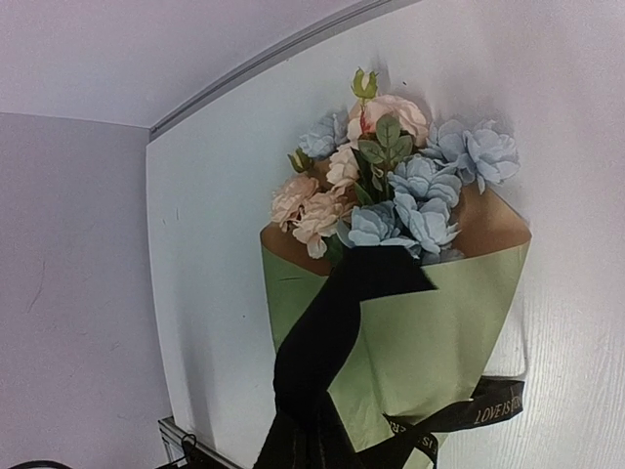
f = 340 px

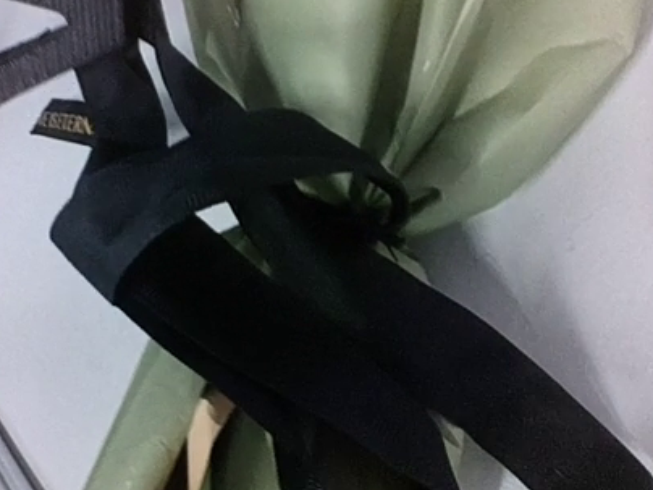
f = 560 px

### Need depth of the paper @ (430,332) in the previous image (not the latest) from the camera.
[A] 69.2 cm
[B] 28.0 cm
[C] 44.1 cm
B

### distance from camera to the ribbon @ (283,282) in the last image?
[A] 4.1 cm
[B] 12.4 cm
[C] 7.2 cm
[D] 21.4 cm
B

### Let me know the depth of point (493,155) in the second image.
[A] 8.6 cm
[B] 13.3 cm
B

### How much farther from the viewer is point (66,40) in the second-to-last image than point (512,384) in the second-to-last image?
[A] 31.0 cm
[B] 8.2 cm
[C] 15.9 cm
B

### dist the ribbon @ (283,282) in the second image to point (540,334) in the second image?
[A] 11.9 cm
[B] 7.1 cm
B

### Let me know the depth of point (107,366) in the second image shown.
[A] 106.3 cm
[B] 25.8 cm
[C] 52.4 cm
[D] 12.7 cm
B

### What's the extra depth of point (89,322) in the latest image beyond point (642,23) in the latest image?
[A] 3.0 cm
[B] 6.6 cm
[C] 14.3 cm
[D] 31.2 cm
C

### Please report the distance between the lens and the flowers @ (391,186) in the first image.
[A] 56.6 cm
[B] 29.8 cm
B

